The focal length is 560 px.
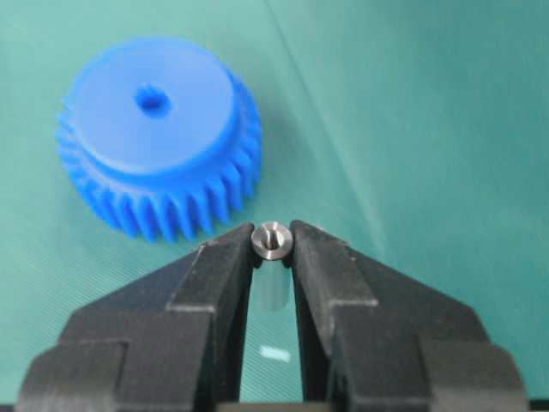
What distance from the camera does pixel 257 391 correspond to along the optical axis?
0.20 m

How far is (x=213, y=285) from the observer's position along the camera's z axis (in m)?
0.10

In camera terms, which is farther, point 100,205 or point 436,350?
point 100,205

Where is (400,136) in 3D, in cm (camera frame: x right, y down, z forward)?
(6.1, -3.6, 26.2)

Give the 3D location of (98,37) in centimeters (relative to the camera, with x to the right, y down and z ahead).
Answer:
(-9.6, -9.8, 30.9)

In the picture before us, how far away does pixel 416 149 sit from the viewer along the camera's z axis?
0.843 feet

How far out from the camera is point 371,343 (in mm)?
79

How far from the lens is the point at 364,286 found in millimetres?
98

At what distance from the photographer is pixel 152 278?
103 millimetres

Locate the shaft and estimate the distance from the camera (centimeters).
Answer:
(272, 239), 15.4 centimeters

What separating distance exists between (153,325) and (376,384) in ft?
0.11

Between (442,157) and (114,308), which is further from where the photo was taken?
(442,157)

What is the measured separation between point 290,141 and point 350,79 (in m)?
0.05

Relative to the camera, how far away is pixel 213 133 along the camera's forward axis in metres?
0.20

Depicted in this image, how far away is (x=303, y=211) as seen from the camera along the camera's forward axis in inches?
9.52

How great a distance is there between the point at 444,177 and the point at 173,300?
18.5cm

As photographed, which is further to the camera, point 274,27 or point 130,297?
point 274,27

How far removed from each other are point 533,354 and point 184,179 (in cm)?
14.4
